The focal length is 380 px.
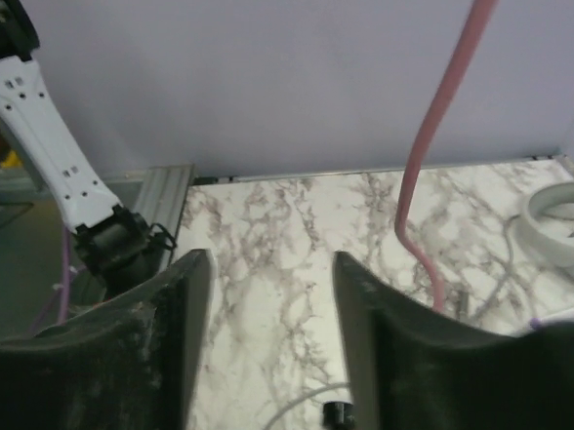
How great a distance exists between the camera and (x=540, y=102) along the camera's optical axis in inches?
27.81

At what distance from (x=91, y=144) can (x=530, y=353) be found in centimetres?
82.8

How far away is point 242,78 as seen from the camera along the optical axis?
65.8 centimetres

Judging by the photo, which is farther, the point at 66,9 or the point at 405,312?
the point at 66,9

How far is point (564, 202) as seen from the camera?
61.0 centimetres

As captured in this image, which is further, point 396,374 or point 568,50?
point 568,50

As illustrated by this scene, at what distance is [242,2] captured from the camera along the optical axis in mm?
575

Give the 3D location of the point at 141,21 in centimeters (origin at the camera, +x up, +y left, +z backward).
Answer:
(30.2, 22.8, -58.8)

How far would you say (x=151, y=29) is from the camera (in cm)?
59.8

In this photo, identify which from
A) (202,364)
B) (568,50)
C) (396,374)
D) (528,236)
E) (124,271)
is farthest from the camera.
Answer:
(568,50)

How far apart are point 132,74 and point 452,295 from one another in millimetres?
618

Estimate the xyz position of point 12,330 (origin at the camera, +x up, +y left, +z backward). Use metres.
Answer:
(-0.162, 0.385, -0.527)

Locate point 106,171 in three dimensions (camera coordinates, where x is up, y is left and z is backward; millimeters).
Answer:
(91, 375, -787)

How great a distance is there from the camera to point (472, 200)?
661mm

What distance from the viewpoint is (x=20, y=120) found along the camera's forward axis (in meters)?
0.397

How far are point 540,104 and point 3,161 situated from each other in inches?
89.18

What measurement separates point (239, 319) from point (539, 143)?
26.96 inches

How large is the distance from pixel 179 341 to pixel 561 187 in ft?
2.234

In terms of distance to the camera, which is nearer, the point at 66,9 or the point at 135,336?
the point at 135,336

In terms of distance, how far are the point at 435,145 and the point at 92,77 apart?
0.650 metres

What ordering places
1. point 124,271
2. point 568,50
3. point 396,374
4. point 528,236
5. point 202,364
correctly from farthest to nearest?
point 568,50, point 528,236, point 124,271, point 202,364, point 396,374

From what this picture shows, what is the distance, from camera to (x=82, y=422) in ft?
0.206

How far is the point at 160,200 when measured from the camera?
71.4cm
